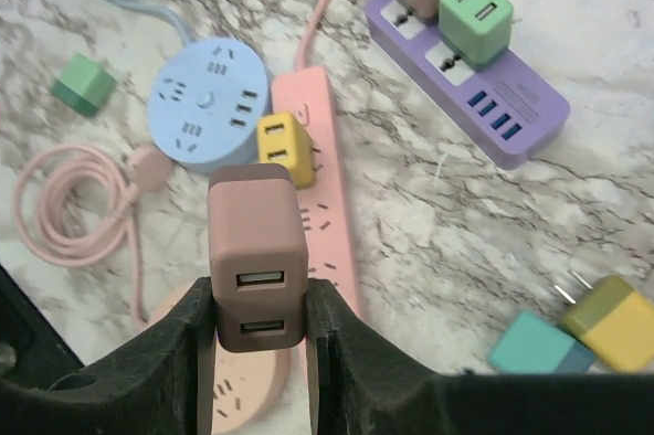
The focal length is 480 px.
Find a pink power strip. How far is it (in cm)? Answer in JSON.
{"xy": [302, 92], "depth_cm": 35.5}
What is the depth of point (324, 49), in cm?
38.8
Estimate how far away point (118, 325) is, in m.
0.40
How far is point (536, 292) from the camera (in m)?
0.30
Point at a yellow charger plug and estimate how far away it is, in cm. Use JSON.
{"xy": [613, 319], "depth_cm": 26.5}
